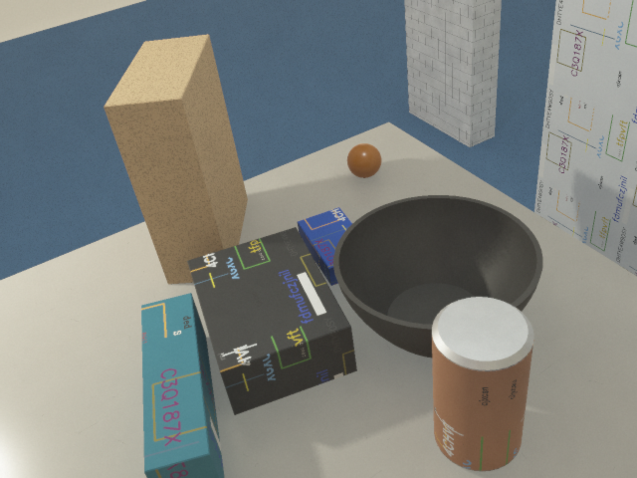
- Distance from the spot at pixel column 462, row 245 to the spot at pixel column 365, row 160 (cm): 20cm
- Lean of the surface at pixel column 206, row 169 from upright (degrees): 1°
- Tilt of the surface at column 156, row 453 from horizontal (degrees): 0°
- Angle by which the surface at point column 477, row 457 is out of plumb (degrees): 0°
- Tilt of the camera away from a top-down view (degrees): 52°
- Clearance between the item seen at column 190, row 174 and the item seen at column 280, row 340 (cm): 2cm
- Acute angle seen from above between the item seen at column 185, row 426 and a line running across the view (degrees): 77°
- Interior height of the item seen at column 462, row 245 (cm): 8cm
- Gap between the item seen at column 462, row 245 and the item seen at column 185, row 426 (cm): 13cm
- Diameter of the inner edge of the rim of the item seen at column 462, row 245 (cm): 16cm
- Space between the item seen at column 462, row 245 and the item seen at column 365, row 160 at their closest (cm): 17cm
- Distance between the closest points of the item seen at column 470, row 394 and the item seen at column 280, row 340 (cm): 8cm
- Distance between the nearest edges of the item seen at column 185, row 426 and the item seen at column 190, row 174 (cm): 8cm
